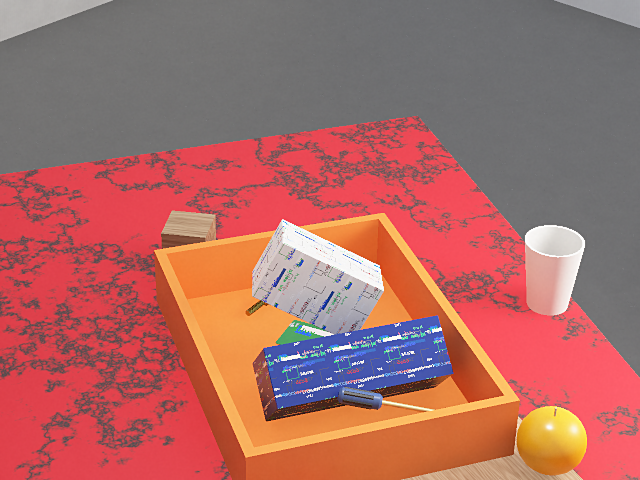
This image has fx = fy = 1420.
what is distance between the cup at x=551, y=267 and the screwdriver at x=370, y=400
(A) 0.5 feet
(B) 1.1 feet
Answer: (B) 1.1 feet
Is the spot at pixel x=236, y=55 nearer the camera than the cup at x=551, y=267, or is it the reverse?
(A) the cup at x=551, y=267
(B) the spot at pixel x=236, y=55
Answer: (A) the cup at x=551, y=267
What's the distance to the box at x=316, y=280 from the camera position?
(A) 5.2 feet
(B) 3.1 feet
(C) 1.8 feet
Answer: (A) 5.2 feet
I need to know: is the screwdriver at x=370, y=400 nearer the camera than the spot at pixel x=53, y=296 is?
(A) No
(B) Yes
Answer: (B) Yes
